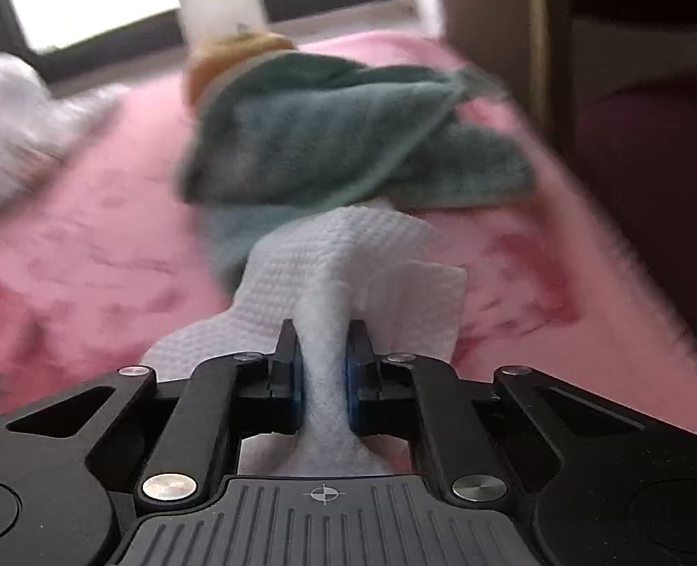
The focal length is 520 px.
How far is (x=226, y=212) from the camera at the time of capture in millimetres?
247

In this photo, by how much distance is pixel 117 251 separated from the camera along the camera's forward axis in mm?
278

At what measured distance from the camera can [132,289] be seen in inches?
10.04

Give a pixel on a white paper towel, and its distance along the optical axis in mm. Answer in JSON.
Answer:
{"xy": [355, 265], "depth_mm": 137}

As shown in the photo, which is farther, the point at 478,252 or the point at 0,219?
the point at 0,219

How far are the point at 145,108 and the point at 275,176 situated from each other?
26.0 cm

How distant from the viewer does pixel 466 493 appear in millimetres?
60

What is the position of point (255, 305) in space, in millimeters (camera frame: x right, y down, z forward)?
(-25, 6, 142)

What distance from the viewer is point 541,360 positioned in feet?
0.609

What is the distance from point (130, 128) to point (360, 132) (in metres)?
0.254

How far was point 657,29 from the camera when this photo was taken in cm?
30.6

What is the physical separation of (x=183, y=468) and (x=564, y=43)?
34.1cm

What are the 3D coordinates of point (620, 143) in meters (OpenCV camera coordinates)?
(0.167, -0.081, 0.282)

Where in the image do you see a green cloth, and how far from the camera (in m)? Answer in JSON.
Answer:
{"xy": [339, 144], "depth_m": 0.230}

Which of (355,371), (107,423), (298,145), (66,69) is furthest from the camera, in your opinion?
(66,69)

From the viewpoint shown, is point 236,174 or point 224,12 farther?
point 224,12

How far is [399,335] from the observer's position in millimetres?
149

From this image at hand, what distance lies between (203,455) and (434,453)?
0.031 meters

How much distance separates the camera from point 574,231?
23.4cm
